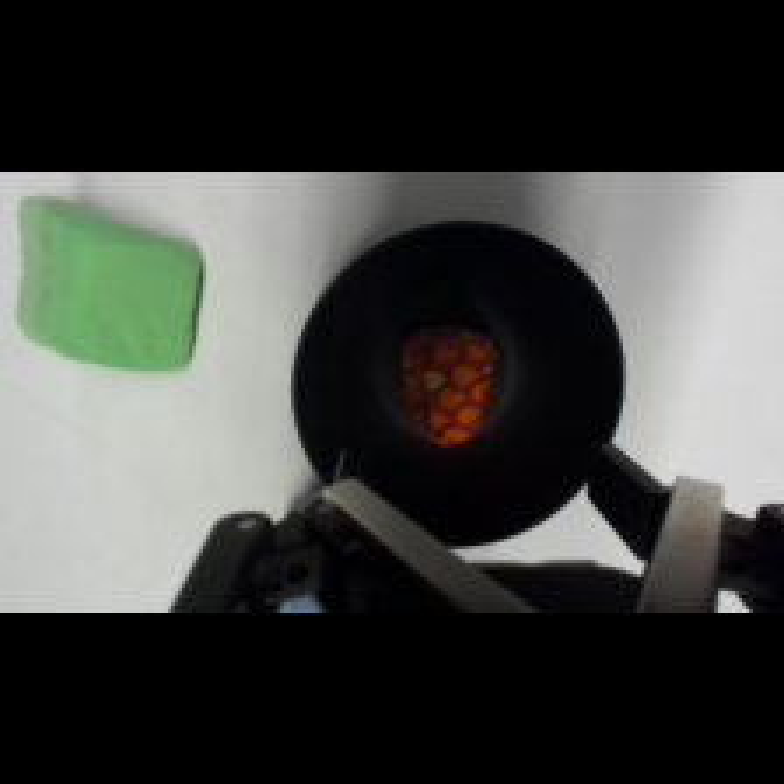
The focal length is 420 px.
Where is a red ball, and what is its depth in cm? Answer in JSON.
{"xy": [449, 386], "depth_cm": 24.7}
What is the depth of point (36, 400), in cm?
27.1
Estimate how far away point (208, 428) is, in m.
0.28
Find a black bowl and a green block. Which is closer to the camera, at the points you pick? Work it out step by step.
Black bowl: pixel (341, 376), depth ≈ 25.4 cm
Green block: pixel (110, 285), depth ≈ 22.0 cm
Depths: 22.0 < 25.4
Closer to the camera: green block
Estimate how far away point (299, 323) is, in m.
0.27
